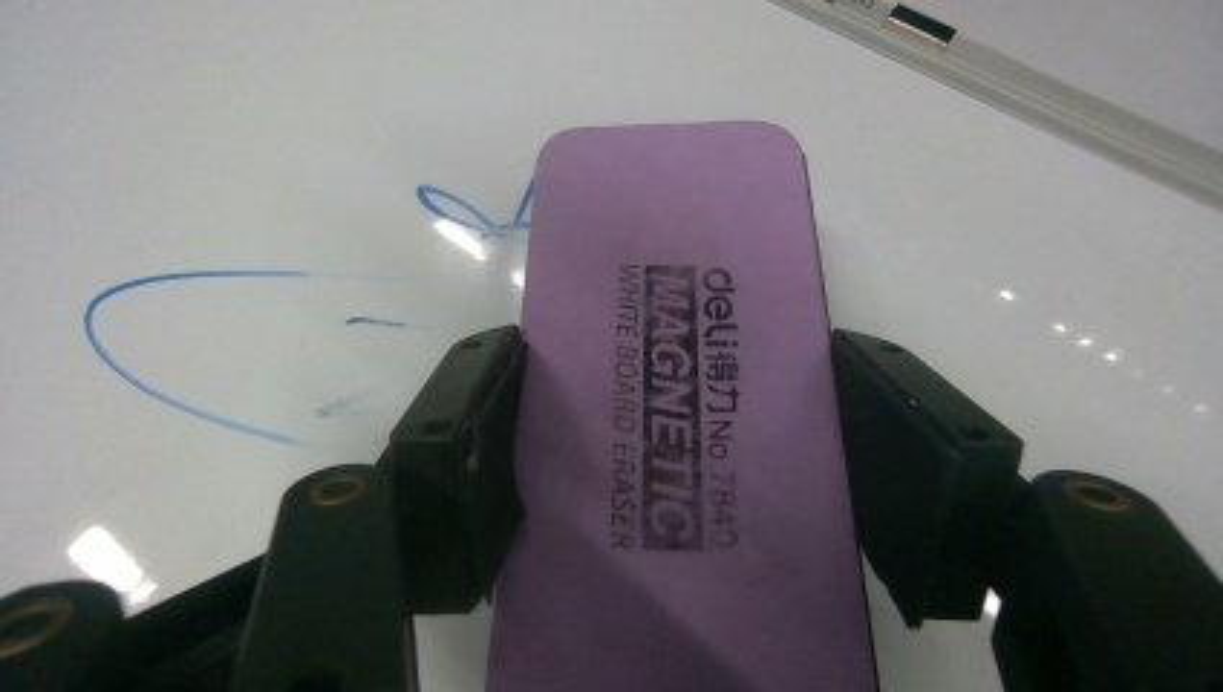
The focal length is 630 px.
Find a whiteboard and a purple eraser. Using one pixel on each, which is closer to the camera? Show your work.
Whiteboard: pixel (249, 145), depth ≈ 15.3 cm
Purple eraser: pixel (682, 583), depth ≈ 7.6 cm
Depths: 7.6 < 15.3
Answer: purple eraser
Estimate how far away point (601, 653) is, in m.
0.07
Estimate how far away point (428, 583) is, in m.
0.07
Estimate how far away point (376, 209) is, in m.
0.15
